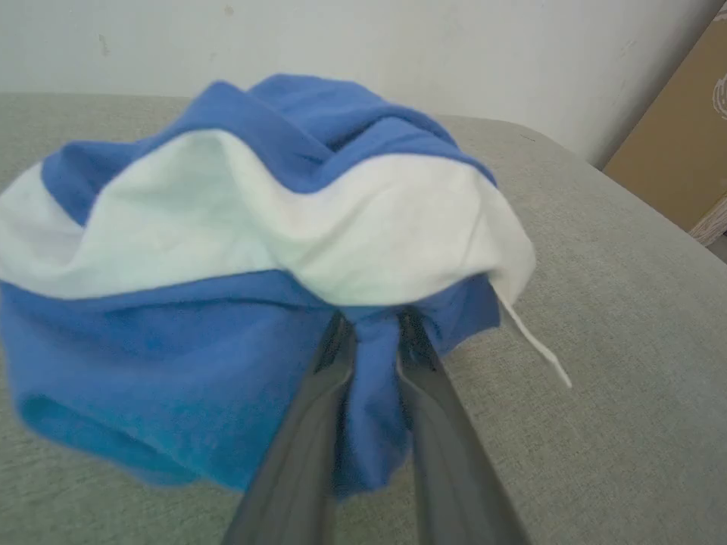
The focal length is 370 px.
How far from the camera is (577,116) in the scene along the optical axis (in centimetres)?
79.5

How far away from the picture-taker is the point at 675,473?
0.169 meters

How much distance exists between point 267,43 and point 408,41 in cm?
19.8

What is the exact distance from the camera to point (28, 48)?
14.32 inches

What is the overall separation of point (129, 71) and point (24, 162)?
28.3cm

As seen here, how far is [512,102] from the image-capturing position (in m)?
0.683

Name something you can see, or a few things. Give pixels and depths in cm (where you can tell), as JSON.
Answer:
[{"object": "brown cardboard panel", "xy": [722, 113], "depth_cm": 67.4}, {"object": "garment", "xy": [209, 303]}]

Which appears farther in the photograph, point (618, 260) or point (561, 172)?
point (561, 172)

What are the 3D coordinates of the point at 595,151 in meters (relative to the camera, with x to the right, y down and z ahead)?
(0.604, -0.316, 0.932)

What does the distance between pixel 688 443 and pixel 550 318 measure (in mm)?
93

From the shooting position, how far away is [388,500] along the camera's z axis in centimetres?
12.9

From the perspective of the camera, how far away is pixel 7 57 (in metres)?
0.361

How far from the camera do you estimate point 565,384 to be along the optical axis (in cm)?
18.1

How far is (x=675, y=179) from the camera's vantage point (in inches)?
30.61

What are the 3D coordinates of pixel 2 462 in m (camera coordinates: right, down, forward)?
(-0.102, 0.053, 0.107)

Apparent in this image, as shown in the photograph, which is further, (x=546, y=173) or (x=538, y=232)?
(x=546, y=173)

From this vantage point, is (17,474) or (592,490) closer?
(17,474)

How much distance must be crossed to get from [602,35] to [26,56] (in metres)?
0.862
